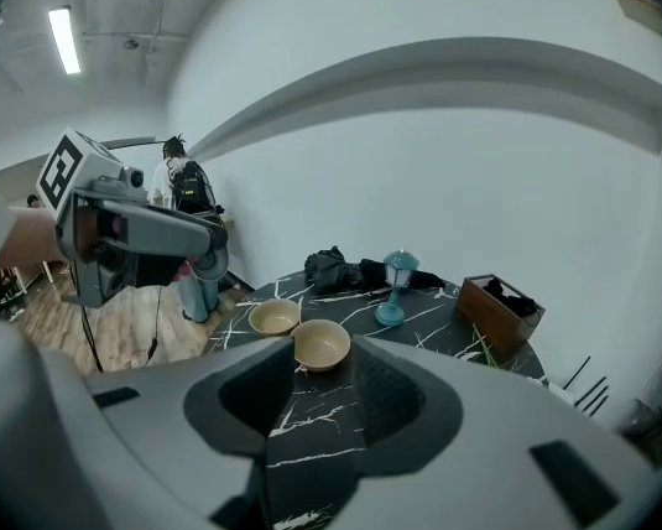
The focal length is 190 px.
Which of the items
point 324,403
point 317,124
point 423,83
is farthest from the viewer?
point 317,124

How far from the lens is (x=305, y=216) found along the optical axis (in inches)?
38.52

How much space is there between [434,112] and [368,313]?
0.68 m

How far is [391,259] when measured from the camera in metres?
0.40

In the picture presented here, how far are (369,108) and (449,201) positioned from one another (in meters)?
0.47

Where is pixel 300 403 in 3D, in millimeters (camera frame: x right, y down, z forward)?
(-49, 233, 277)

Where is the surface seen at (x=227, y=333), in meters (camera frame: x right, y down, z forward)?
(-0.246, 0.169, 0.403)

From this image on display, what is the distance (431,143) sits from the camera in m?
0.51

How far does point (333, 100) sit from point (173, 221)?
2.847 feet

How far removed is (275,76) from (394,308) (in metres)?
1.05

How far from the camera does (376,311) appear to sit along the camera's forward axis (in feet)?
1.58

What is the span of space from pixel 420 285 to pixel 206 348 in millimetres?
641

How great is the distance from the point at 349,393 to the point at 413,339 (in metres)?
0.20

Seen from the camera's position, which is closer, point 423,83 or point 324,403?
point 324,403

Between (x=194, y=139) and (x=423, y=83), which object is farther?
(x=194, y=139)

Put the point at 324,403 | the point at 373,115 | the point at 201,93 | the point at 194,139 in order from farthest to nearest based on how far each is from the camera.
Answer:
the point at 194,139
the point at 201,93
the point at 373,115
the point at 324,403

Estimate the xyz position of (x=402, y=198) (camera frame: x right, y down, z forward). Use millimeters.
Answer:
(270, -243, 647)

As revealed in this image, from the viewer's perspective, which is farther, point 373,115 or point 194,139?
point 194,139

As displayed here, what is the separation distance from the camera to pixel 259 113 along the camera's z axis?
2.782 feet

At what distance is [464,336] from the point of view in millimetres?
397

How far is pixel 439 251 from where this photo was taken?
0.64m

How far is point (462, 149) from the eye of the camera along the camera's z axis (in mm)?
464

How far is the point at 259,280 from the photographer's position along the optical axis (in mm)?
1583
